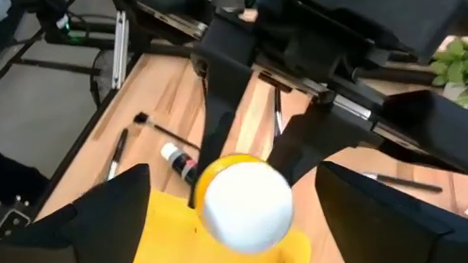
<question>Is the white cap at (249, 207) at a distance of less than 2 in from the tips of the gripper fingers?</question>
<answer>yes</answer>
